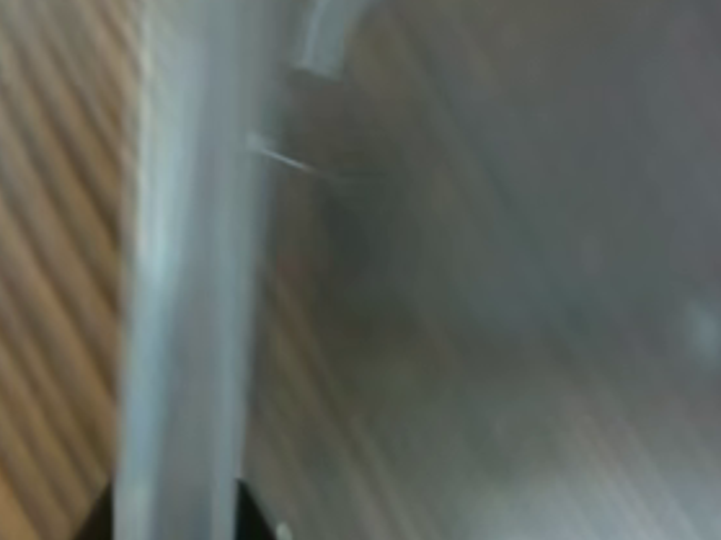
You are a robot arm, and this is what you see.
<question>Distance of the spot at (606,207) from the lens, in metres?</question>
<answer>Roughly 0.163 m from the viewpoint.</answer>
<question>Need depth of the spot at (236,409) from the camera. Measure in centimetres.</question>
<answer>I'd say 16.4 cm.</answer>
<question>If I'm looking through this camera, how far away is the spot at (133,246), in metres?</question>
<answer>Approximately 0.150 m.</answer>
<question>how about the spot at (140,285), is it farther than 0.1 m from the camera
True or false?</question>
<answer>true</answer>
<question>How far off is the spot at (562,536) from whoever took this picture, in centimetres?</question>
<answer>Close to 18.5 cm.</answer>
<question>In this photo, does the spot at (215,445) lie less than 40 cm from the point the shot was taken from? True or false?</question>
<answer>true</answer>
